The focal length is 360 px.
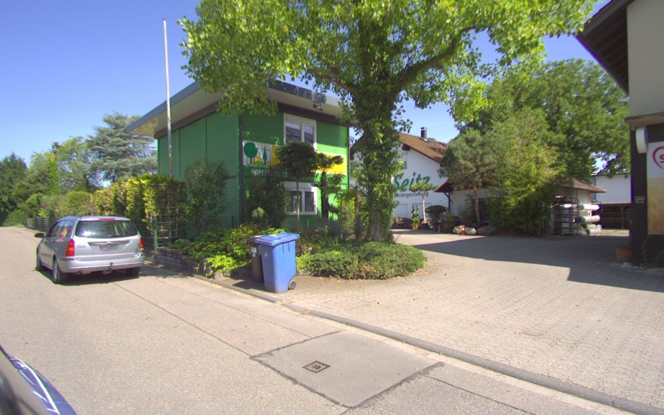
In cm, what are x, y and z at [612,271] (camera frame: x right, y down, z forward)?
(714, 158, 924)

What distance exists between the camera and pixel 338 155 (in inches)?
676

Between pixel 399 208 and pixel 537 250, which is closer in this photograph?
pixel 399 208

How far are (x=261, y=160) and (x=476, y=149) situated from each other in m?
12.1

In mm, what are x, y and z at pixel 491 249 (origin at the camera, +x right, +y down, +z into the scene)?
(6476, 1652, 14716)

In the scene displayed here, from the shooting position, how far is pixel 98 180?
60.5m

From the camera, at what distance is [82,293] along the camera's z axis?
7.52 meters

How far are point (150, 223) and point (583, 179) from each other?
31.2m

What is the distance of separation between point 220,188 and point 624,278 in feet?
36.8

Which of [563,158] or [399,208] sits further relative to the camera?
[563,158]

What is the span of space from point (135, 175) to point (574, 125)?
5641 cm

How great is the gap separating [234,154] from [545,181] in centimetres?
1505

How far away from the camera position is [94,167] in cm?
5297

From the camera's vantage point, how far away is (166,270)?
1040cm

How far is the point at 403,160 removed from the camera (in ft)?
31.3

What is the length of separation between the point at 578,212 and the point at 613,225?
945 inches

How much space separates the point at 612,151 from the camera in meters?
29.7

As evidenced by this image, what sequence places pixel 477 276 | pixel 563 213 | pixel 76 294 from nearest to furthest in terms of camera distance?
pixel 76 294, pixel 477 276, pixel 563 213

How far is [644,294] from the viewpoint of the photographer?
6.74m

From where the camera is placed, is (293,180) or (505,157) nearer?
(293,180)

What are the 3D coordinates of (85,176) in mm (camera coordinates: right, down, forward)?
(-36961, -4543, 53573)

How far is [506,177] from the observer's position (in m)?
19.8

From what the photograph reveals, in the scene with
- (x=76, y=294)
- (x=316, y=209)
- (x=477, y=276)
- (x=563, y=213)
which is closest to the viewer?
(x=76, y=294)
